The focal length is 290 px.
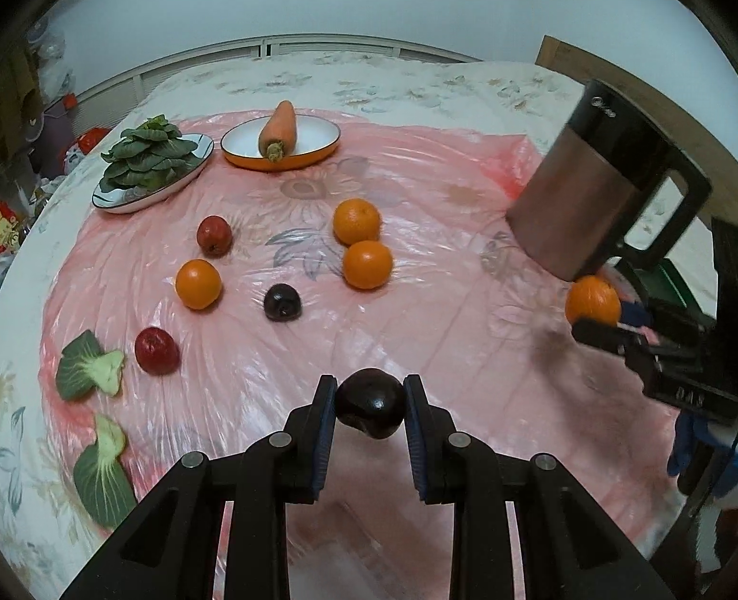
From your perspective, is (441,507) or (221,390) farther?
(221,390)

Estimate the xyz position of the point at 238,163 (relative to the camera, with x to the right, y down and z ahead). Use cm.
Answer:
(-16.4, -17.3, 31.6)

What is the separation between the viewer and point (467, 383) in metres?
0.192

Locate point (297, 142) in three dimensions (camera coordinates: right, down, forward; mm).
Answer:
(-99, -221, 361)

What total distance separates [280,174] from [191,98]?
1.695 feet

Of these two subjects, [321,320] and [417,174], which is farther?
[417,174]

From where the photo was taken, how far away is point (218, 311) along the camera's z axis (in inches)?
8.07

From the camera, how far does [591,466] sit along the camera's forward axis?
0.492ft

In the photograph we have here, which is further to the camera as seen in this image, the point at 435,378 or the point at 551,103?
the point at 551,103

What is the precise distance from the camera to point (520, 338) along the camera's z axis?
0.727 ft

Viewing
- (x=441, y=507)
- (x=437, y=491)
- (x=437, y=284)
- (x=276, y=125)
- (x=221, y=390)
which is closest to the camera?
(x=437, y=491)

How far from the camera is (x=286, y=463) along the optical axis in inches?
2.70

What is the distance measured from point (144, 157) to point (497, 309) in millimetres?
402

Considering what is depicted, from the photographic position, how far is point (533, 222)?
1.015ft

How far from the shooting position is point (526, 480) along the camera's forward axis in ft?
0.194

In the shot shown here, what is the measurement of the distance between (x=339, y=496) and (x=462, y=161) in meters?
0.441

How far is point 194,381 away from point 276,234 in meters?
0.148

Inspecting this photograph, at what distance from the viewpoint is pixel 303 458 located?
0.229ft

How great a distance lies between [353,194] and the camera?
30.6 cm

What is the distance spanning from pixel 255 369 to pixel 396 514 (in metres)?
0.129

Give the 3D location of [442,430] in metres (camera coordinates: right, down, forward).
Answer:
(0.023, 0.039, 0.081)

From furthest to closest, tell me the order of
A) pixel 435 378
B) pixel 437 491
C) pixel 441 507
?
pixel 435 378 > pixel 441 507 > pixel 437 491

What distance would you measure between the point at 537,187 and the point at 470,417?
282 millimetres
